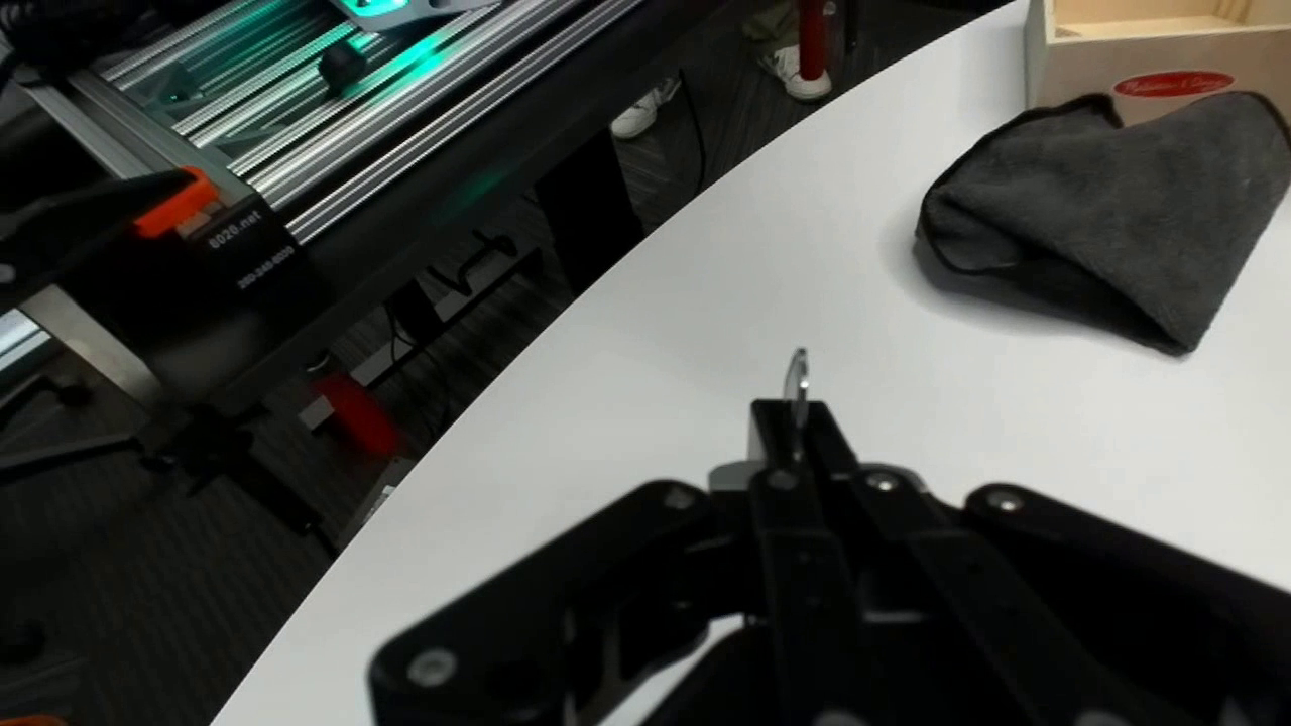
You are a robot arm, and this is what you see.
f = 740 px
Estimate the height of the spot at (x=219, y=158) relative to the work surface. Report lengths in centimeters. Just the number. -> 12.9
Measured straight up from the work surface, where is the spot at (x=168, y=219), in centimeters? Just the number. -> 13.3
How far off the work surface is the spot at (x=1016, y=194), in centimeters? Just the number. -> 4.2
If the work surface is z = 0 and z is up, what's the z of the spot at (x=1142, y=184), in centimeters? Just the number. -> 4.5
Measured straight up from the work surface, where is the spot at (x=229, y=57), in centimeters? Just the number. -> 12.6
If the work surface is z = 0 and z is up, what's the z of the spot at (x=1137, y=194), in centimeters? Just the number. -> 4.4
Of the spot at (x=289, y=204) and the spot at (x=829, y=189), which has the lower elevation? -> spot at (x=829, y=189)
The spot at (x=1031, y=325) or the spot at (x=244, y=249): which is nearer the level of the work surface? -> spot at (x=1031, y=325)
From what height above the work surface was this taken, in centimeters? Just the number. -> 30.1
